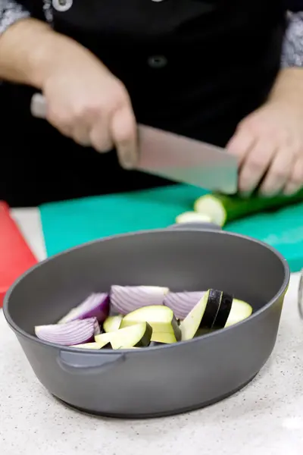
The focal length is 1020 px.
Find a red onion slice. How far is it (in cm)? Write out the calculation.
Position in the image: (69, 332)
Edges: (35, 334), (99, 329)
Apparent size = √((99 − 35)² + (334 − 329)²) = 64 px
Actual size ≈ 6.2 cm
Distance from the camera = focal length × actual size / apparent size = 1020 × 6.2 / 64 = 98.8 cm
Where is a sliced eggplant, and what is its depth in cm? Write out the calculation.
Position in the image: (156, 322)
Edges: (130, 312), (180, 331)
Apparent size = √((180 − 130)² + (331 − 312)²) = 53 px
Actual size ≈ 5.1 cm
Distance from the camera = focal length × actual size / apparent size = 1020 × 5.1 / 53 = 98.2 cm
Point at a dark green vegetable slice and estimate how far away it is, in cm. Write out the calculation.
Position in the image: (128, 337)
Edges: (95, 340), (151, 333)
Apparent size = √((151 − 95)² + (340 − 333)²) = 56 px
Actual size ≈ 5.2 cm
Distance from the camera = focal length × actual size / apparent size = 1020 × 5.2 / 56 = 94.7 cm
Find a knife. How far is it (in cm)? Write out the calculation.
Position in the image: (176, 157)
Edges: (31, 104), (237, 180)
Apparent size = √((237 − 31)² + (180 − 104)²) = 220 px
Actual size ≈ 31.4 cm
Distance from the camera = focal length × actual size / apparent size = 1020 × 31.4 / 220 = 145.6 cm
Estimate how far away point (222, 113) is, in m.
1.593
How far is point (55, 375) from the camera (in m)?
0.906
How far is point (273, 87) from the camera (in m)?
1.574
